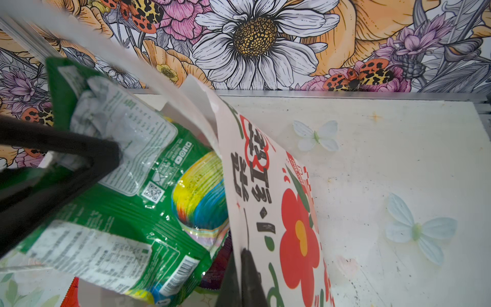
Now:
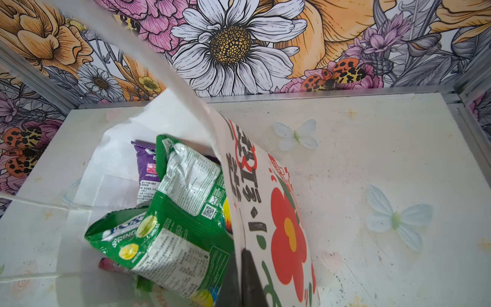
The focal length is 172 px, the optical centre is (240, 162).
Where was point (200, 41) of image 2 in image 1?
[224, 31]
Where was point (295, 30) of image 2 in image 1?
[325, 26]
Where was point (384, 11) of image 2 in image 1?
[425, 11]
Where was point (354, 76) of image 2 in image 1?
[380, 78]
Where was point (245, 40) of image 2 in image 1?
[271, 33]
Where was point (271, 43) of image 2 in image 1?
[298, 37]
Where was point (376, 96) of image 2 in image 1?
[402, 101]
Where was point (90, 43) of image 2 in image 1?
[111, 26]
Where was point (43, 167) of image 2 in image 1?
hidden
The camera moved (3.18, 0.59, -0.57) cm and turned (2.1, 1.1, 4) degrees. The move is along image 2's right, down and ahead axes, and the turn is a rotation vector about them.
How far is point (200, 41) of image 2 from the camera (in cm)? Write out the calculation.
Match in image 1: (224, 31)
Lens distortion: small, but non-square pixels can throw off triangulation
Estimated depth ≈ 40.8 cm
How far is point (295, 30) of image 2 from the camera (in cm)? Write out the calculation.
Match in image 1: (325, 26)
Lens distortion: small, but non-square pixels can throw off triangulation
Estimated depth ≈ 36.8 cm
